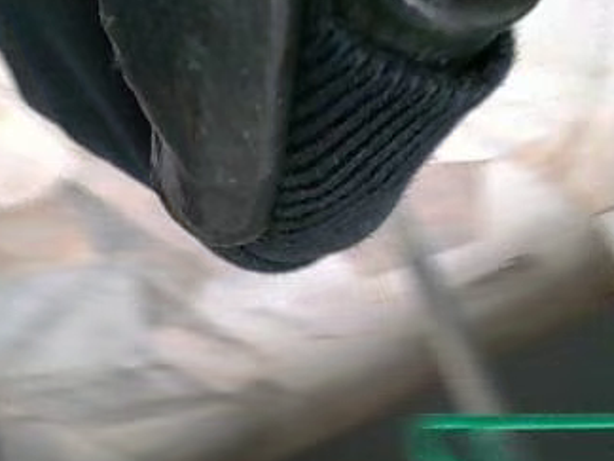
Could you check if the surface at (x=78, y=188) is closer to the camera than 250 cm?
yes
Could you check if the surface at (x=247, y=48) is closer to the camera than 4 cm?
no
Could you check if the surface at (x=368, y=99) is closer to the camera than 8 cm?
yes
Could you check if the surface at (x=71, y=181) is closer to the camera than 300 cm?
yes
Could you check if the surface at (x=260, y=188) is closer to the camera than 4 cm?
no
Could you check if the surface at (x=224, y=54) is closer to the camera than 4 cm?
no
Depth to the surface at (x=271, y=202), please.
about 7 cm
